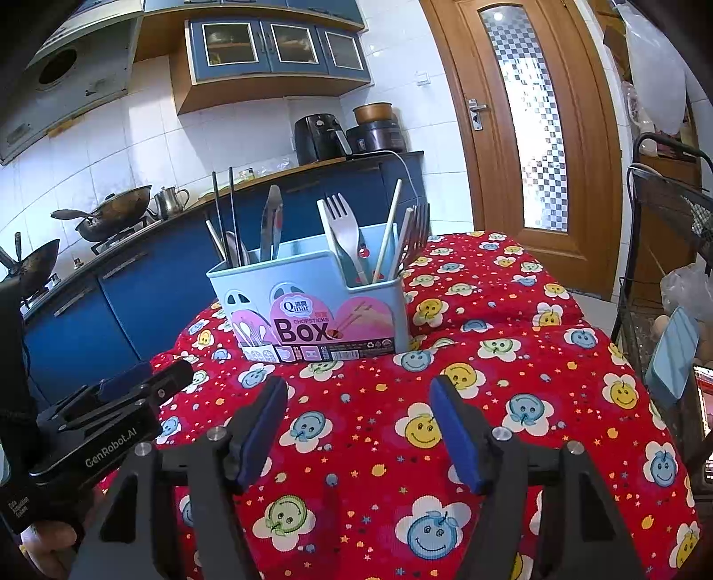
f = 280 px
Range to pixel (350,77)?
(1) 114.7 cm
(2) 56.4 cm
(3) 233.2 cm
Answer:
(1)
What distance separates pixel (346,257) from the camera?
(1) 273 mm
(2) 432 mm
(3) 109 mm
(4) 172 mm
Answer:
(1)
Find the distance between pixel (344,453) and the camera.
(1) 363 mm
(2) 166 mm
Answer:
(2)
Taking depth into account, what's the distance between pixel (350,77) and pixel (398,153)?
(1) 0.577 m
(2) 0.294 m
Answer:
(1)
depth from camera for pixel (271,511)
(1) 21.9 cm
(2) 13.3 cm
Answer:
(2)
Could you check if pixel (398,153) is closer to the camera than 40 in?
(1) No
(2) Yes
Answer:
(1)
